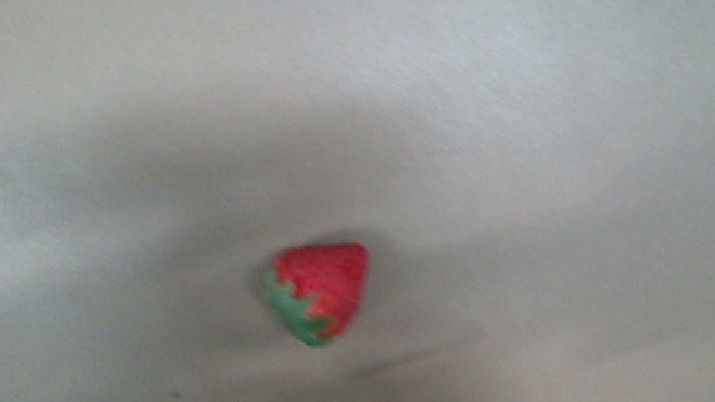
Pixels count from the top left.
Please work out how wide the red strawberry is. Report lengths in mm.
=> Close to 32 mm.
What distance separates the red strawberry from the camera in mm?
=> The red strawberry sits about 185 mm away.
